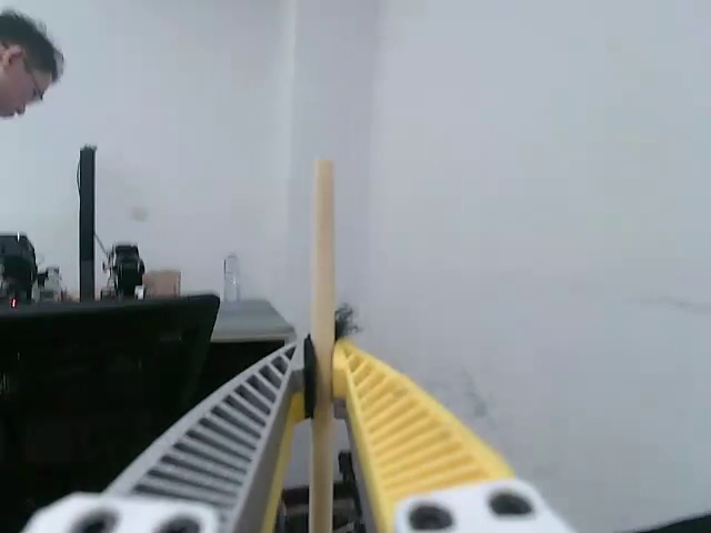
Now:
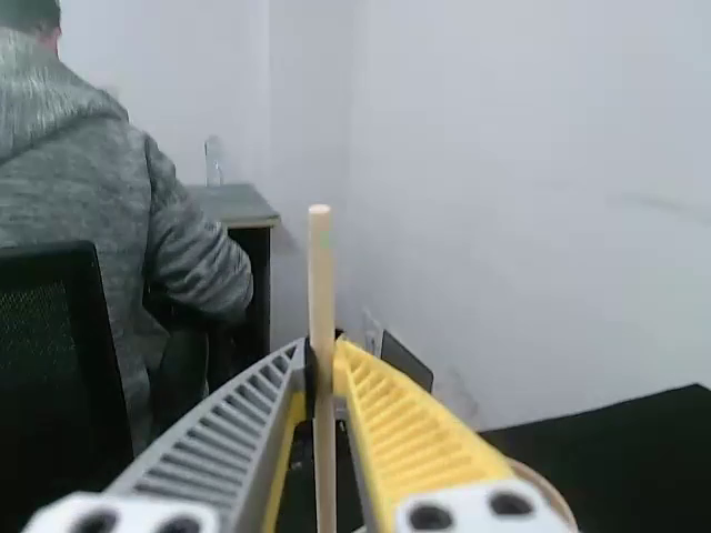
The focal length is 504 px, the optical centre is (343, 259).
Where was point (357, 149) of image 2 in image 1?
[372, 261]
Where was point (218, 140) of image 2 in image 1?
[236, 256]
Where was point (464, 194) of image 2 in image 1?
[483, 301]
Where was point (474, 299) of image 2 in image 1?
[502, 412]
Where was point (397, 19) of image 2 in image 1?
[408, 142]
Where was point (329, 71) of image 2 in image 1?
[345, 191]
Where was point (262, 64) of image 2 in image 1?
[282, 188]
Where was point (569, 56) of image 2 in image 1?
[577, 164]
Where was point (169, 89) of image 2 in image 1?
[193, 210]
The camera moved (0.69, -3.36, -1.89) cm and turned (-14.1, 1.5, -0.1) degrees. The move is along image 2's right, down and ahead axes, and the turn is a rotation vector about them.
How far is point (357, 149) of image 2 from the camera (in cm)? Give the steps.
Match in image 1: (372, 261)
Lens distortion: small
With the camera's turn undone = (372, 261) rotated by (14.1, -1.5, 0.1) degrees = (359, 135)
Disparity in y = 135 - 149 = -14 px
Pixels from centre = 135 - 259 = -124 px
Depth = (focal length × move down - pixels from centre × move ahead) / disparity = (504 × (-3.36) - (-124) × (-1.89)) / (-14) = (-1693.44 - 234.36) / (-14) = -1927.8 / (-14) = 137.7 cm
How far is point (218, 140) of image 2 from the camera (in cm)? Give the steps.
Match in image 1: (236, 256)
Lens distortion: small
With the camera's turn undone = (236, 256) rotated by (14.1, -1.5, 0.1) degrees = (218, 129)
Disparity in y = 129 - 140 = -11 px
Pixels from centre = 129 - 259 = -130 px
Depth = (focal length × move down - pixels from centre × move ahead) / disparity = (504 × (-3.36) - (-130) × (-1.89)) / (-11) = (-1693.44 - 245.7) / (-11) = -1939.14 / (-11) = 176.3 cm
